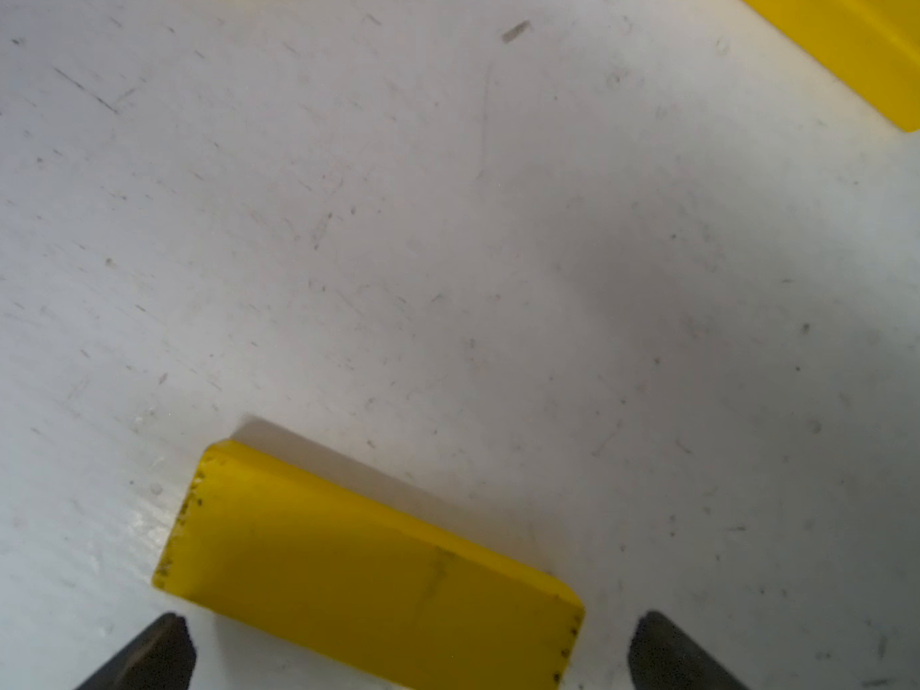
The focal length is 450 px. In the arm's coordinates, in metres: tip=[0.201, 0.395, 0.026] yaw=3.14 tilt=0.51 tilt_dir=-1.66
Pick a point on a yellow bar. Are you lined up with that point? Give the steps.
Yellow bar: pixel (370, 587)
Spot straight below the gripper: (413, 636)
Error right in the picture ≈ -0.009 m
Error up in the picture ≈ 0.010 m
Picture right, in the arm's axes = (cos(yaw), sin(yaw)) = (cos(3.14), sin(3.14)) = (-1.000, 0.002)
Picture up, in the arm's axes = (-sin(yaw), cos(yaw)) = (-0.002, -1.000)
Move = error right · picture right + error up · picture up = -0.009 · (-1.000, 0.002) + 0.010 · (-0.002, -1.000) = (0.009, -0.010) m
New position = tip + move = (0.201, 0.395) + (0.009, -0.010) = (0.210, 0.385) m
Length of the move = √(0.009² + (-0.010)²) = 0.013 m
Lined up (within 0.02 m)? 0.013 < 0.02, so yes
